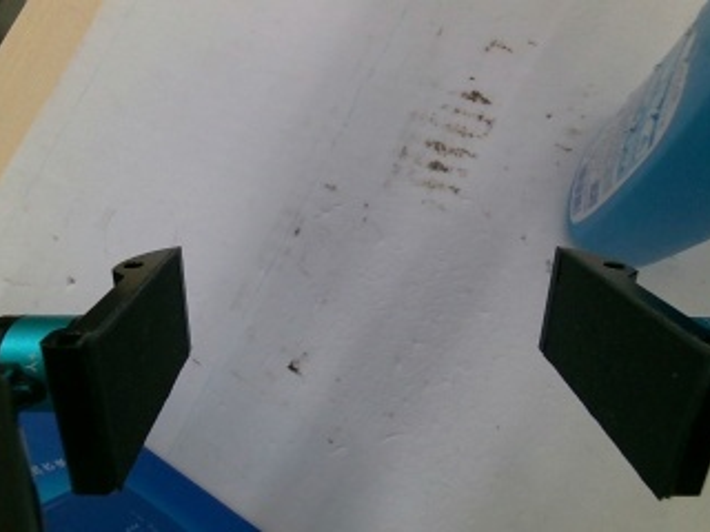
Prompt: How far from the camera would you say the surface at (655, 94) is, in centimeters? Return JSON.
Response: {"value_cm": 16.6}

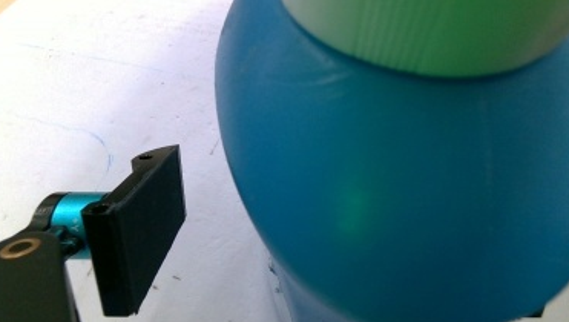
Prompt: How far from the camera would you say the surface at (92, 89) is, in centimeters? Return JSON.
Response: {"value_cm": 26.5}

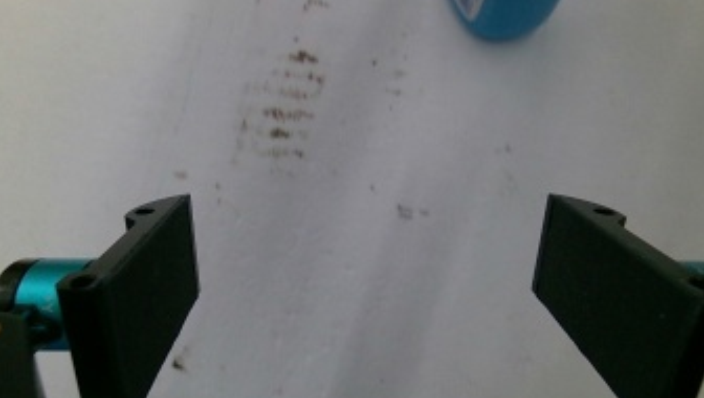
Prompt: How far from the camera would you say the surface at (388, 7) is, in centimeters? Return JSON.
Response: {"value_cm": 25.6}

